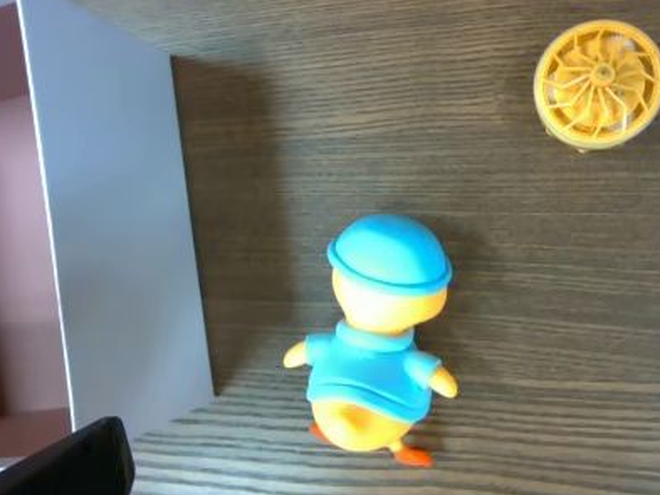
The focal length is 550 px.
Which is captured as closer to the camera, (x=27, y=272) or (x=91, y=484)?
(x=91, y=484)

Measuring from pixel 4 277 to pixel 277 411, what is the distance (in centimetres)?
19.0

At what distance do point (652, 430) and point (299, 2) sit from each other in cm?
26.6

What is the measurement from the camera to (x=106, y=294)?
0.243 m

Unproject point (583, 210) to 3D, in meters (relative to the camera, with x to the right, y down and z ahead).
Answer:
(0.114, -0.017, 0.233)

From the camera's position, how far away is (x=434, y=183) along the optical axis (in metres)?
0.258

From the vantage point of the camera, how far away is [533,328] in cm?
24.2

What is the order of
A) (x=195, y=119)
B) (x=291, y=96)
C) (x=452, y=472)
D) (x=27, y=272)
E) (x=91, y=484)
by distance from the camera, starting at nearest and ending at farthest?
(x=91, y=484), (x=452, y=472), (x=291, y=96), (x=195, y=119), (x=27, y=272)

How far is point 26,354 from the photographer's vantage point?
348 millimetres

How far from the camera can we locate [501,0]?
24.5 cm

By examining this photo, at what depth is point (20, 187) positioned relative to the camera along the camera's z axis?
1.137 feet

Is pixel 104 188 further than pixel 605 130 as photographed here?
Yes

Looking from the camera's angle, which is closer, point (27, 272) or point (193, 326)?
point (193, 326)

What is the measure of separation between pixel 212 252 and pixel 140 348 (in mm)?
67

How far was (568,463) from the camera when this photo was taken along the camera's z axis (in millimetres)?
236

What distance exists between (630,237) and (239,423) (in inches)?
8.57

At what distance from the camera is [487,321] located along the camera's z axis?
0.818 ft

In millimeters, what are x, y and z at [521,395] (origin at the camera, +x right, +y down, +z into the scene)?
(89, 69, 244)

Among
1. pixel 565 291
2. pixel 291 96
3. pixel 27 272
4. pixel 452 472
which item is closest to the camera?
pixel 565 291

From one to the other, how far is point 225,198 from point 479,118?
138 mm

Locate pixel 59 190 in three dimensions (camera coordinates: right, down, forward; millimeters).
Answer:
(-104, -22, 228)

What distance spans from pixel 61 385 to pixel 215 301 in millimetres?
113

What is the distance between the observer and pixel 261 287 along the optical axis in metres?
0.292
